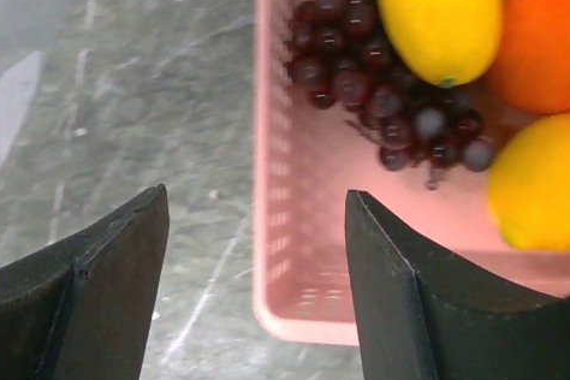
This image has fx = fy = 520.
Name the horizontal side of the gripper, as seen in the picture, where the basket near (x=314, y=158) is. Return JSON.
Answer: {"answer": "right"}
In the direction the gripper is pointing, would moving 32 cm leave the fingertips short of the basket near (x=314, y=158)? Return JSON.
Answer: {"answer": false}
